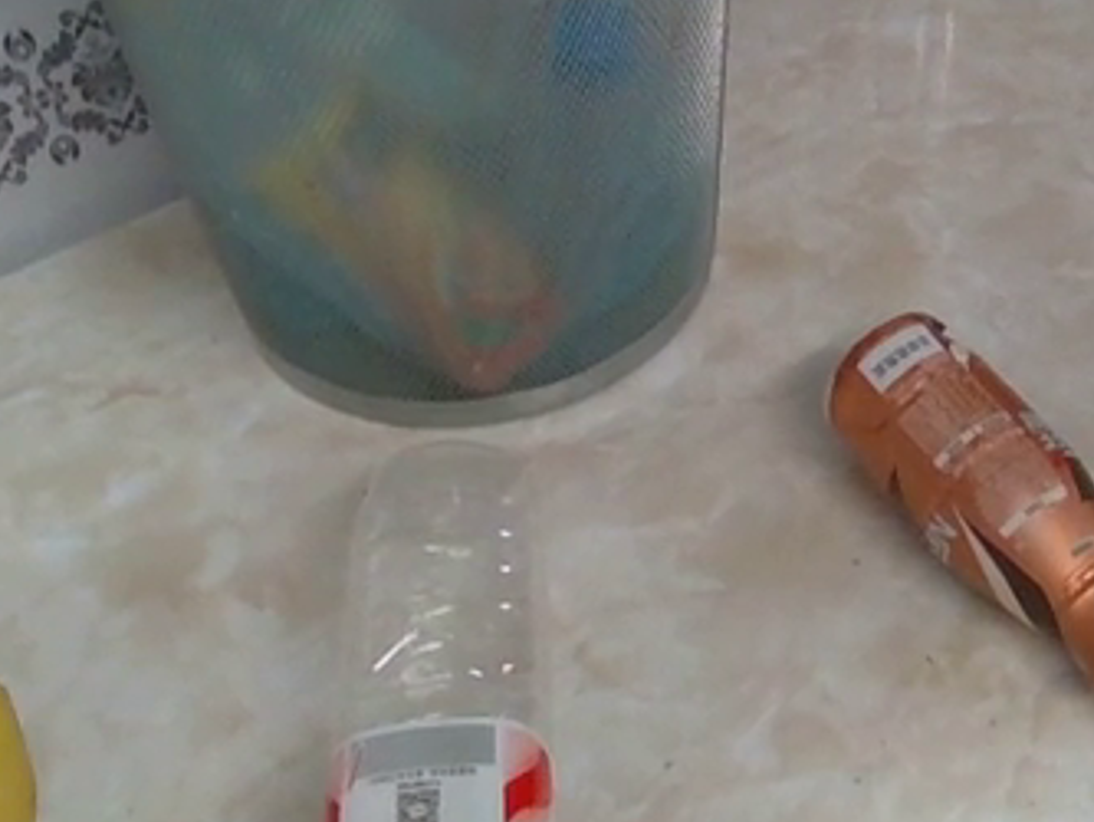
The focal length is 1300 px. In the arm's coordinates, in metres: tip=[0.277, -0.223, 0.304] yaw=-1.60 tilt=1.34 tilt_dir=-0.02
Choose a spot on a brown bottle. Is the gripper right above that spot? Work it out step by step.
Brown bottle: at (993, 507)
Going straight down, the gripper lands: below the image
Error right in the image ≈ 0.098 m
Error up in the image ≈ 0.224 m
Image right, in the arm's axes = (cos(yaw), sin(yaw)) = (cos(-1.60), sin(-1.60)) = (-0.029, -1.000)
Image up, in the arm's axes = (-sin(yaw), cos(yaw)) = (1.000, -0.029)
Move = error right × image right + error up × image up = 0.098 × (-0.029, -1.000) + 0.224 × (1.000, -0.029) = (0.221, -0.104) m
Goal = tip + move = (0.277, -0.223) + (0.221, -0.104) = (0.498, -0.327) m
Length of the move = √(0.221² + (-0.104)²) = 0.244 m
Lined up (within 0.02 m)? 0.244 ≥ 0.02, so no
